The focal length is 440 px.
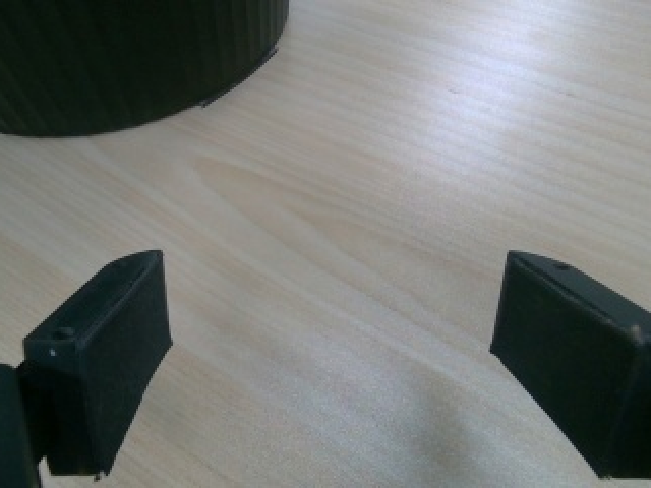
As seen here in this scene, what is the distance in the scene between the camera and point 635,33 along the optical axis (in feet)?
0.751

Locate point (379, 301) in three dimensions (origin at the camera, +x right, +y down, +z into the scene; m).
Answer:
(0.017, 0.018, 0.142)

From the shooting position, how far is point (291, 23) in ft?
0.752

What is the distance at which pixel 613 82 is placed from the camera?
0.679ft

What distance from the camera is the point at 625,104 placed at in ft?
0.652

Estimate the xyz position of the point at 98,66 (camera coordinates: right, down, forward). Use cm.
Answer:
(-8.3, -6.6, 15.6)

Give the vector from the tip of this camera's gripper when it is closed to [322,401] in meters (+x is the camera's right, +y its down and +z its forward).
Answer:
(-0.001, 0.038, 0.012)

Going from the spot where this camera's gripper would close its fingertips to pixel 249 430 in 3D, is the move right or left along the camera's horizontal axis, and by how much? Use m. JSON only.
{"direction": "left", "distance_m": 0.021}

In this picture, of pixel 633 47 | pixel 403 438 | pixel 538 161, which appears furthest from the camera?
pixel 633 47

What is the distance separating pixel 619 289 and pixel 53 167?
209 millimetres

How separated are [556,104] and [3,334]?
0.229 m

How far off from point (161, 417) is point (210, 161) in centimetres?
9.8

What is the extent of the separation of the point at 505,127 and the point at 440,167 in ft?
0.125

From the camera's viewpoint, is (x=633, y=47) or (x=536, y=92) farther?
(x=633, y=47)

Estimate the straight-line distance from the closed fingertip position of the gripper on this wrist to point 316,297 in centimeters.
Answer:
3.1

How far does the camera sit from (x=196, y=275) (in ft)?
0.475

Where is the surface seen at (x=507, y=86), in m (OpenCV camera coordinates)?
(0.081, -0.070, 0.204)

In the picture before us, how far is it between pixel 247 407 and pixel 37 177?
12.5 centimetres

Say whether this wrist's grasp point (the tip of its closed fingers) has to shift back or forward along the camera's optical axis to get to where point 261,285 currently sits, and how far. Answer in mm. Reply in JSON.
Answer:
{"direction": "forward", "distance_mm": 31}

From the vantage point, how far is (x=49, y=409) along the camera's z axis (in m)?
0.062

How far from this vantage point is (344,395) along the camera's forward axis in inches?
4.95

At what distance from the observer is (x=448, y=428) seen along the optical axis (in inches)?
4.81

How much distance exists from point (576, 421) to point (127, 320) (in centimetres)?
7.9

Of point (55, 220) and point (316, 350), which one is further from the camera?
point (55, 220)

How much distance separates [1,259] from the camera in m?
0.146

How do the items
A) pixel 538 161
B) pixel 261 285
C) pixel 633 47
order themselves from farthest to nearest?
1. pixel 633 47
2. pixel 538 161
3. pixel 261 285

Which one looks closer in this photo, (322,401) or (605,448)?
(605,448)
